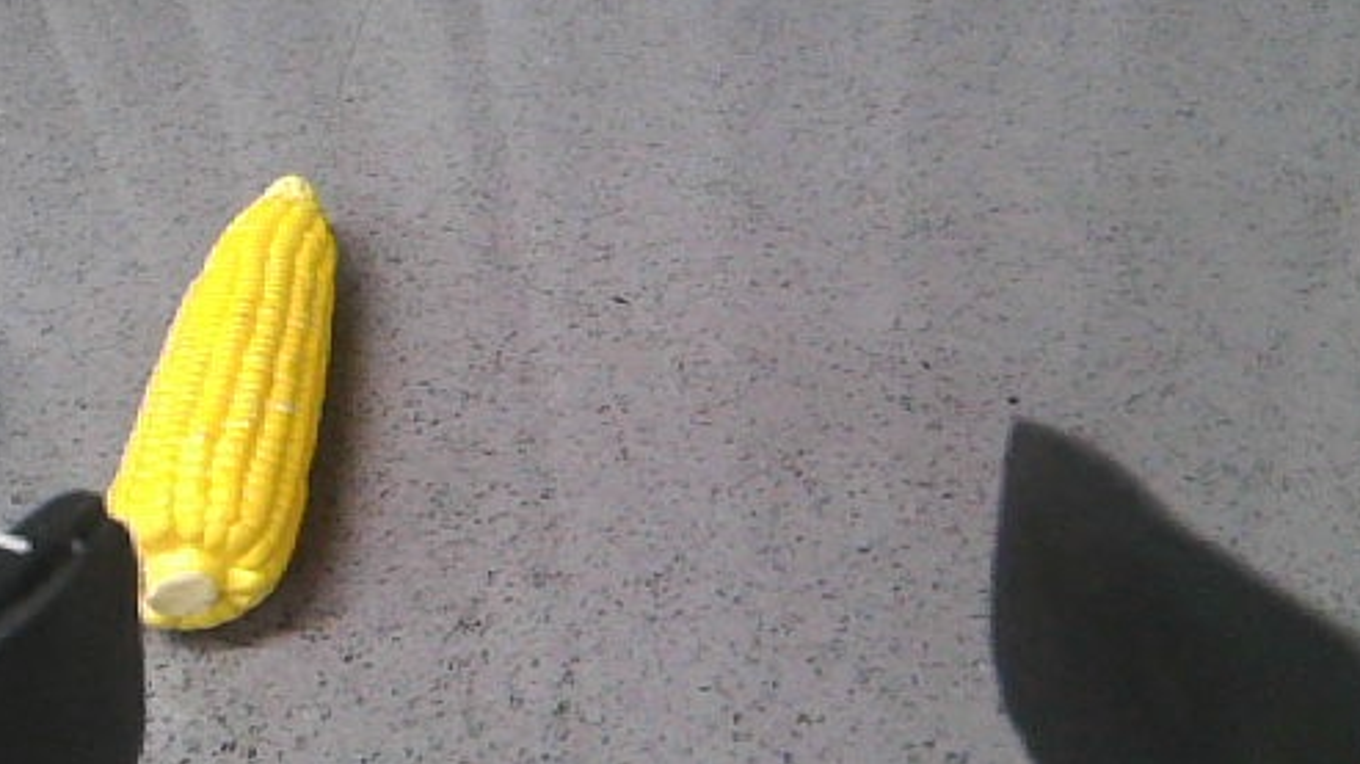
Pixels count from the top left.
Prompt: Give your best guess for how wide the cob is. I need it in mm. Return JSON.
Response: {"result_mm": 48}

